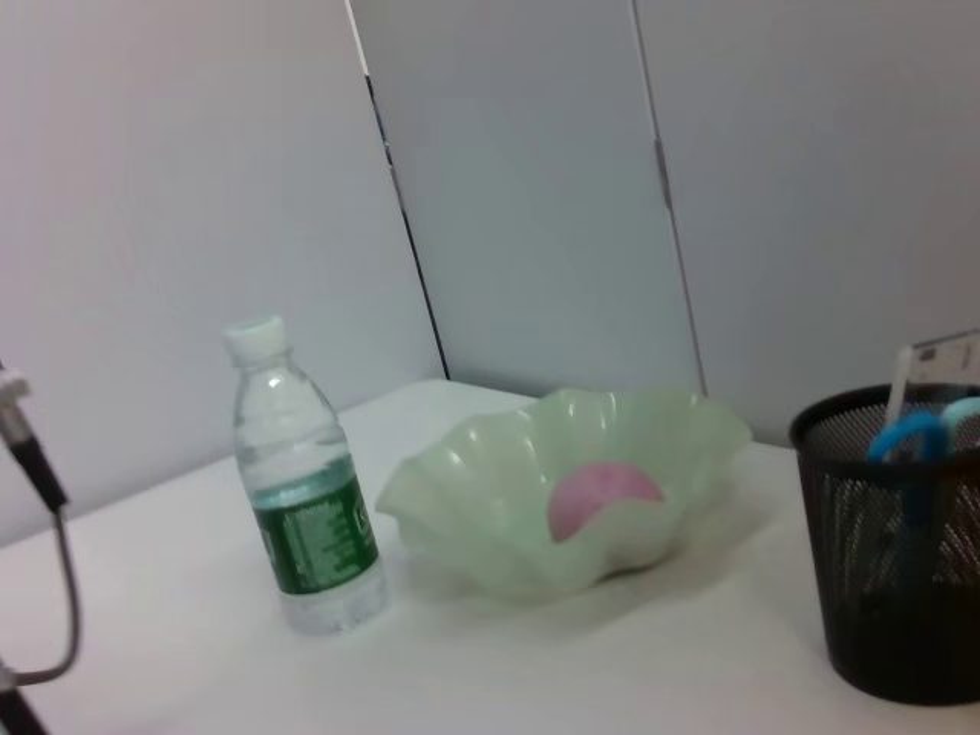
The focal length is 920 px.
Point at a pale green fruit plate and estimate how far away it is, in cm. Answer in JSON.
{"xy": [467, 501], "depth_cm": 59.5}
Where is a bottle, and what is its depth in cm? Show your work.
Pixel: (291, 443)
Edges: (255, 321), (341, 629)
Apparent size = sqrt((341 - 255)**2 + (629 - 321)**2) = 320 px
Physical size ~ 17.6 cm
Distance from the camera = focal length * physical size / apparent size = 920 * 17.6 / 320 = 50.6 cm
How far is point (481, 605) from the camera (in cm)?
50.8
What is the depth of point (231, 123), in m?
0.87
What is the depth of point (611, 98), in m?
0.65
